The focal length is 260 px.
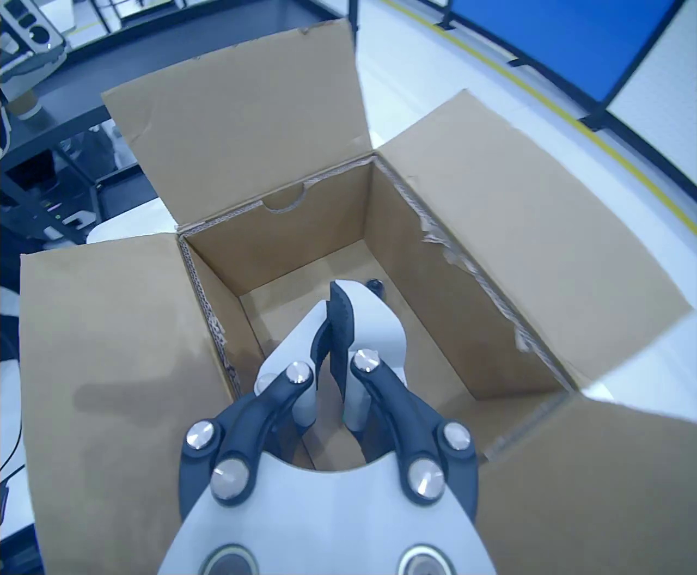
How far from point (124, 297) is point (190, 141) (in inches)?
5.64

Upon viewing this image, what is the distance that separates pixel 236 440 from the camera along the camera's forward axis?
2.58 inches

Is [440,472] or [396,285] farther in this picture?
[396,285]

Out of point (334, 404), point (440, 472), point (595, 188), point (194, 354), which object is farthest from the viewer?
point (595, 188)

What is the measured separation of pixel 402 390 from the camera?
0.080 m

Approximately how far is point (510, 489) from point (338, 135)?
12.99 inches

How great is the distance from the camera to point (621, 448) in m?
0.144

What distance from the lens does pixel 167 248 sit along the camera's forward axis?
0.788 feet

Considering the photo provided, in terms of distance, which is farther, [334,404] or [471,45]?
[471,45]

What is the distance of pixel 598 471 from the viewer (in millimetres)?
142

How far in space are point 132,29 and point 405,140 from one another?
2.461 ft

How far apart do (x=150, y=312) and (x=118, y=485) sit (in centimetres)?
11.4

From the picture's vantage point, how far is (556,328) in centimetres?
20.2

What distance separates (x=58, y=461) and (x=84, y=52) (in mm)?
828

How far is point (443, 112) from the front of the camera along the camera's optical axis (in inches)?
10.64

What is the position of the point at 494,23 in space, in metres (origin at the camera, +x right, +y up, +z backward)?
(1.072, 1.882, -1.604)

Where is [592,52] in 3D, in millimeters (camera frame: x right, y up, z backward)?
(1455, 1396, -1267)

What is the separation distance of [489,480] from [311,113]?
341 mm

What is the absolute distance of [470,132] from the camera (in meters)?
0.256

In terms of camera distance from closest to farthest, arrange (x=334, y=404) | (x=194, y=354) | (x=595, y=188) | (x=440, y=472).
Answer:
(x=440, y=472), (x=194, y=354), (x=334, y=404), (x=595, y=188)

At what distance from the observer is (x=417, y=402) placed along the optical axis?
0.079 metres

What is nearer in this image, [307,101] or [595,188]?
[307,101]

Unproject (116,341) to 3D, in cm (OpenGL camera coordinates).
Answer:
(-16.2, -3.5, -18.6)
